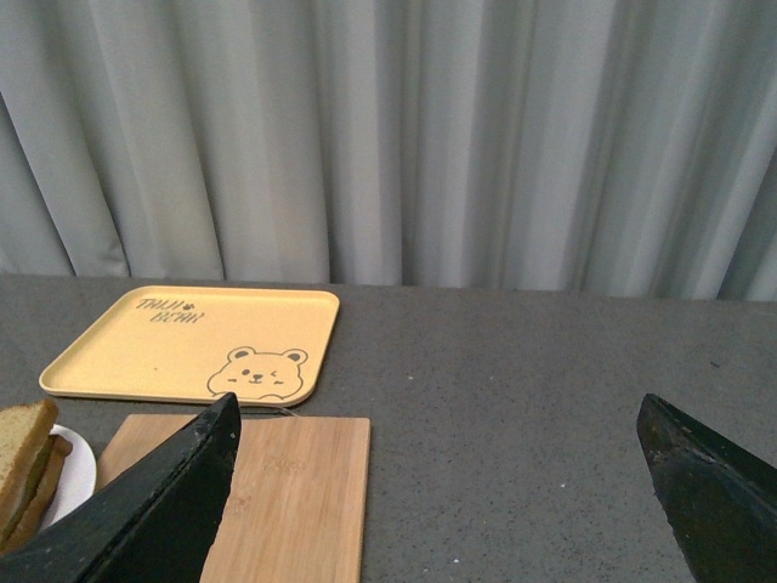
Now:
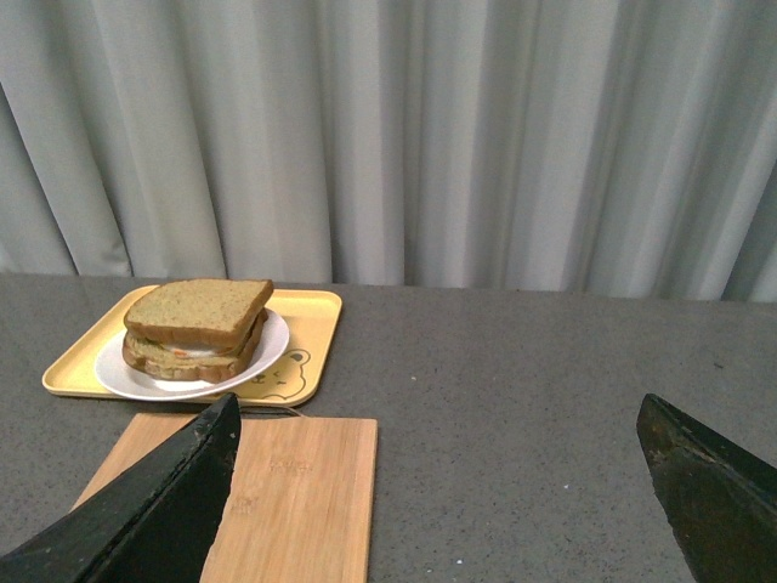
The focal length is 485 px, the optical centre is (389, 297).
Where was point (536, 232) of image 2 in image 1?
[533, 232]
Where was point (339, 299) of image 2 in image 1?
[336, 299]
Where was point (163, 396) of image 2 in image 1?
[158, 396]
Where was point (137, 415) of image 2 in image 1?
[131, 415]
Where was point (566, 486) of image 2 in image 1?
[563, 485]
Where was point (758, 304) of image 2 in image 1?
[754, 303]
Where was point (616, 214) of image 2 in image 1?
[613, 213]
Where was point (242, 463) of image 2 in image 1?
[237, 463]
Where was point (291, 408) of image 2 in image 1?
[286, 408]
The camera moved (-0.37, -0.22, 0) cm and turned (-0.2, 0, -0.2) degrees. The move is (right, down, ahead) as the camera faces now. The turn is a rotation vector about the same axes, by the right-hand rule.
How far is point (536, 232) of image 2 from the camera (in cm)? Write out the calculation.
Match in image 1: (533, 232)
Lens distortion: small
With the camera's turn undone = (533, 232) rotated by (0.2, 0, 0.2) degrees = (533, 231)
Shift in x = 533 − 536 = -3 px, too small to triangulate
Estimated depth ≈ 68.7 cm
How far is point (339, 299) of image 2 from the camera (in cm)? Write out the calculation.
Match in image 1: (336, 299)
Lens distortion: small
With the camera's turn undone = (336, 299) rotated by (0.2, 0, 0.2) degrees = (336, 297)
Shift in x = 336 − 339 = -3 px, too small to triangulate
Estimated depth ≈ 66.6 cm
